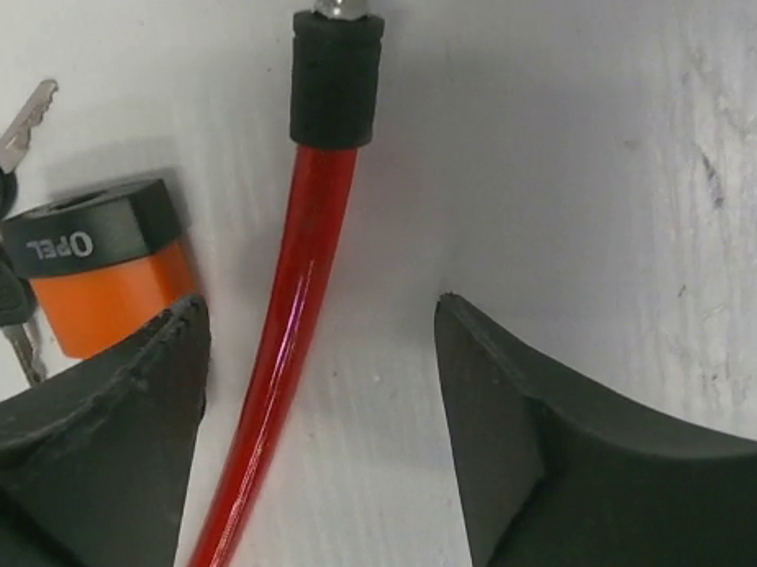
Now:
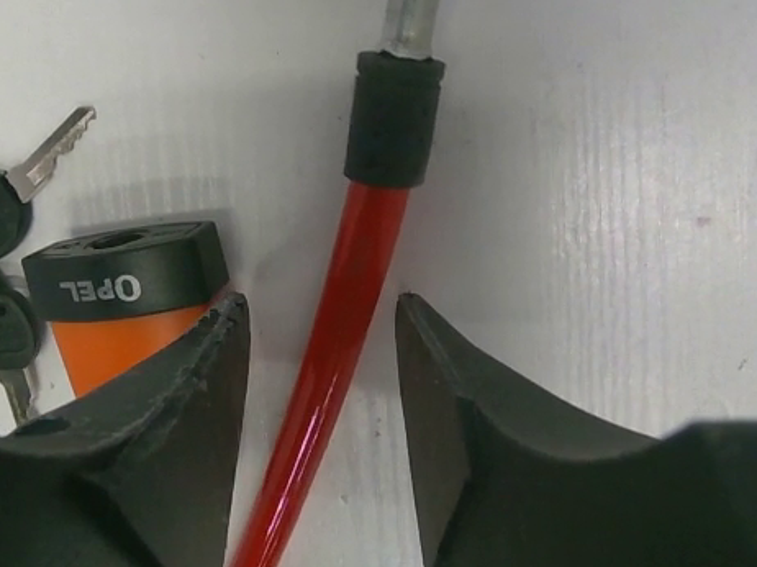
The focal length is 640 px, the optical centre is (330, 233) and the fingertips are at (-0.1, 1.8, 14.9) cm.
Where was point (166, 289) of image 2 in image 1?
[117, 243]
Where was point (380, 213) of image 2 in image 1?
[329, 174]
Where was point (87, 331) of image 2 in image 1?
[60, 286]
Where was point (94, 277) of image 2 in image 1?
[53, 236]
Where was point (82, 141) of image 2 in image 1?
[50, 112]
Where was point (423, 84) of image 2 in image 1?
[358, 43]
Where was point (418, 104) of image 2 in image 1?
[353, 64]
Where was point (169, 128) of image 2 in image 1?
[130, 94]
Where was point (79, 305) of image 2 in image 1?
[44, 262]
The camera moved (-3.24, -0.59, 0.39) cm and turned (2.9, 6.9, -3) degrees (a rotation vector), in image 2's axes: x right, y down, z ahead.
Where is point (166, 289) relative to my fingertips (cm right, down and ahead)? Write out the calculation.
In image 1: (117, 243)
Lens distortion: small
Corrected for the turn = (117, 243) rotated by (-2.9, -6.9, 3) degrees = (26, 263)
Disparity in x = 26 - 166 = -140 px
Pixels from centre = 26 - 330 = -304 px
Depth = (focal length * move right - pixels from centre * move ahead) / disparity = (640 * (-3.24) - (-304) * 0.39) / (-140) = (-2073.6 - (-118.56)) / (-140) = -1955.04 / (-140) = 14.0 cm
Right of the camera = (x - centre x) * depth / focal length = (166 - 330) * 14.0 / 640 = -3.6 cm
Down from the camera = (y - centre y) * depth / focal length = (289 - 233) * 14.0 / 640 = 1.2 cm
From the fingertips = (right, down, depth) - fingertips = (-3.6, 1.2, 14.0) - (-0.1, 1.8, 14.9) = (-3.5, -0.6, -0.9) cm
Would closing now pinch that exact spot? maybe
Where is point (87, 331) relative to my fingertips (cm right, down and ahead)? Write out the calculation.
In image 1: (60, 286)
Lens distortion: small
Corrected for the turn = (60, 286) rotated by (-2.9, -6.9, 3) degrees = (-41, 306)
Disparity in x = -41 - 87 = -128 px
Pixels from centre = -41 - 330 = -371 px
Depth = (focal length * move right - pixels from centre * move ahead) / disparity = (640 * (-3.24) - (-371) * 0.39) / (-128) = (-2073.6 - (-144.69)) / (-128) = -1928.91 / (-128) = 15.1 cm
Right of the camera = (x - centre x) * depth / focal length = (87 - 330) * 15.1 / 640 = -5.7 cm
Down from the camera = (y - centre y) * depth / focal length = (331 - 233) * 15.1 / 640 = 2.3 cm
From the fingertips = (right, down, depth) - fingertips = (-5.7, 2.3, 15.1) - (-0.1, 1.8, 14.9) = (-5.6, 0.5, 0.2) cm
Would closing now pinch that exact spot? no
